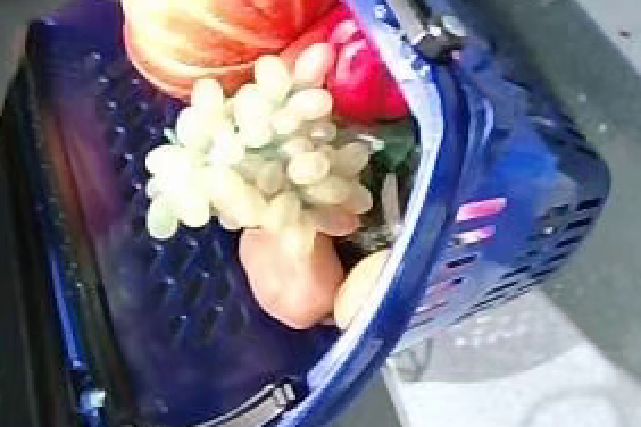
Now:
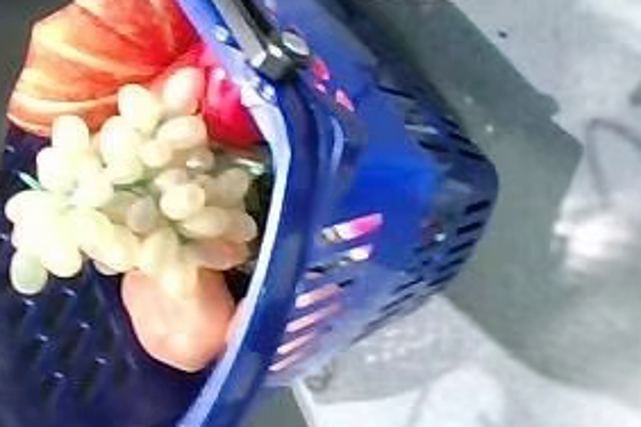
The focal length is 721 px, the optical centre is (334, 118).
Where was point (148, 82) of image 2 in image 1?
[280, 54]
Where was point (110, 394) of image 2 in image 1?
[224, 340]
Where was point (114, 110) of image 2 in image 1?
[249, 77]
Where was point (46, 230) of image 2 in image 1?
[182, 182]
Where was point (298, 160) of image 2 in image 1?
[449, 135]
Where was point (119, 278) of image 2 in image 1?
[238, 235]
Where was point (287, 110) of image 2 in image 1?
[441, 87]
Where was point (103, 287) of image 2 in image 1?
[222, 242]
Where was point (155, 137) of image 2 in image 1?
[285, 106]
